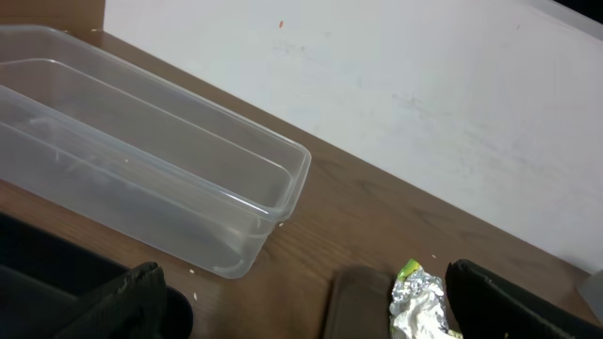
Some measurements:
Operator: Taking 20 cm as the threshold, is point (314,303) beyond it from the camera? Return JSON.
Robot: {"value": true}
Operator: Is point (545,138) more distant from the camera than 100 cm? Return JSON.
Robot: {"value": false}
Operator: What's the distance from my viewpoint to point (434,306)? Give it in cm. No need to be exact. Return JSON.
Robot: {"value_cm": 29}
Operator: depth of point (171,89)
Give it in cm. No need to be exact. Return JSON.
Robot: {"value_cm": 33}
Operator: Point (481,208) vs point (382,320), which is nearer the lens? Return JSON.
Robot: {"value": "point (382,320)"}
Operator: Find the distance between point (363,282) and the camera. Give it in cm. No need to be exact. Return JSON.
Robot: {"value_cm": 34}
